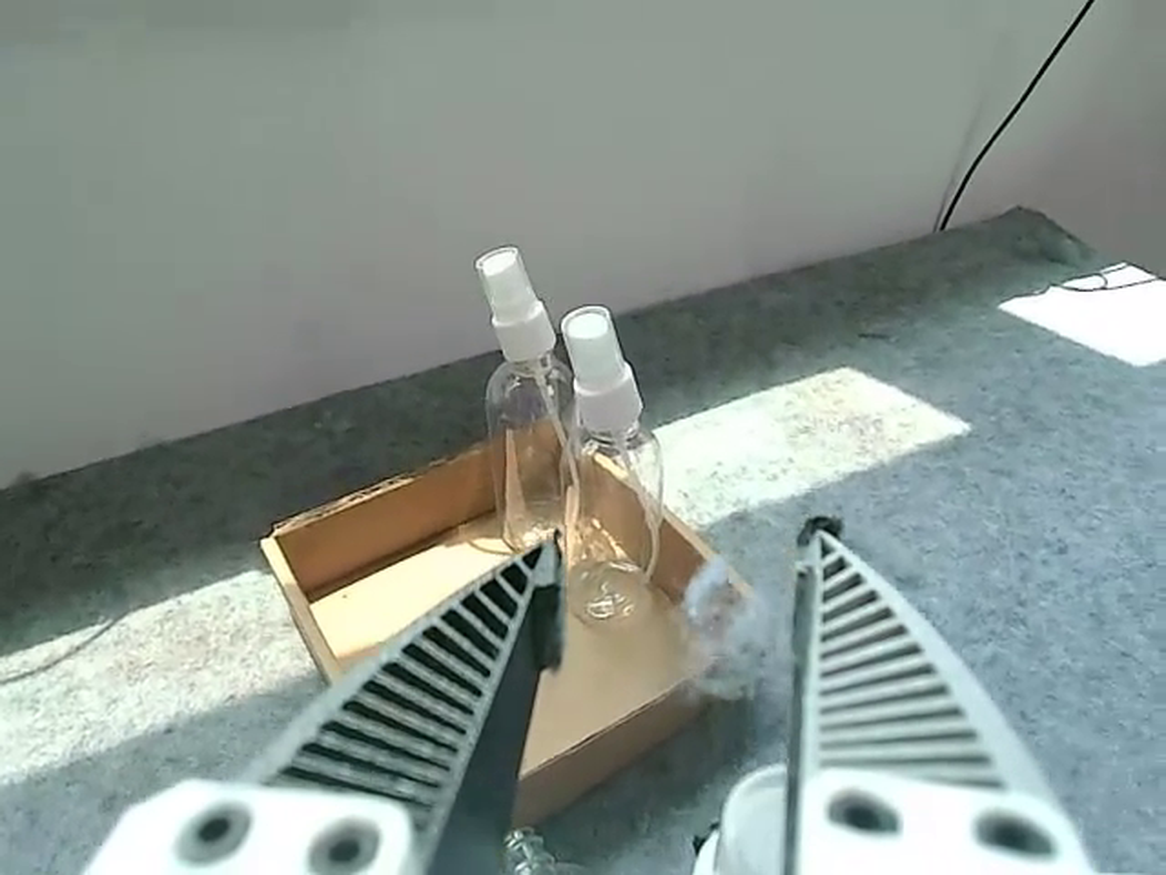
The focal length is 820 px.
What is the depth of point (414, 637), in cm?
10.6
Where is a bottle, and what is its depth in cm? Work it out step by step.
Location: (616, 473)
Opposite edges: (572, 465), (660, 463)
Span in the image = √((660 - 572)² + (465 - 463)²) = 88 px
Actual span ≈ 3.4 cm
Depth = focal length × actual span / span in the image = 820 × 3.4 / 88 = 31.7 cm
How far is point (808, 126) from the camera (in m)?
0.548
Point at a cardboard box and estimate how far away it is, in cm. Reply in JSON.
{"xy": [361, 564], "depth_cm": 38.3}
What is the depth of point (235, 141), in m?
0.389
